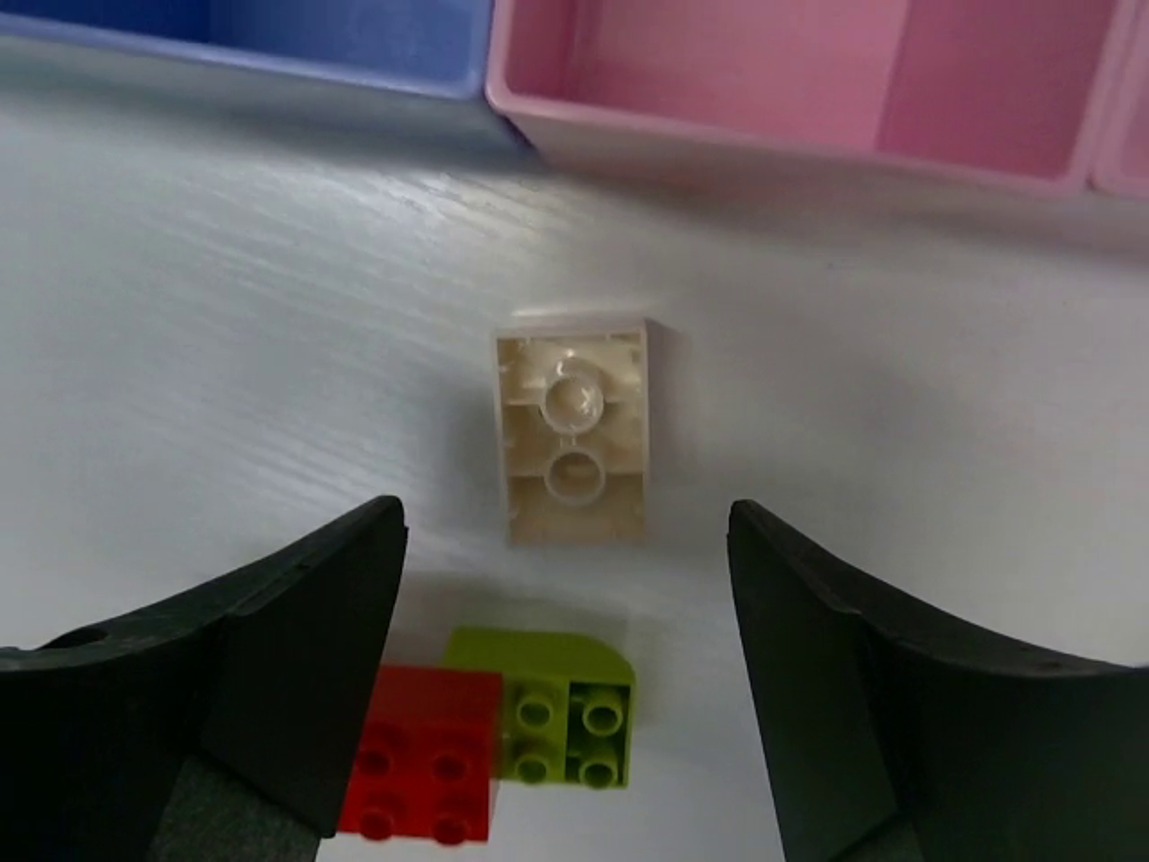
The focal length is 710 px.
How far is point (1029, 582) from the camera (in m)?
0.18
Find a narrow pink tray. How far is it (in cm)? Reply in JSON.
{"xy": [1115, 160], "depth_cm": 8.4}
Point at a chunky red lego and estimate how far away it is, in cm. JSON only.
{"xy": [424, 771], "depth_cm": 14.9}
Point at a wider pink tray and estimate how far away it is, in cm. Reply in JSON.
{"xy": [672, 90], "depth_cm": 14.6}
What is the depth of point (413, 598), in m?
0.18
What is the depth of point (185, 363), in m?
0.17
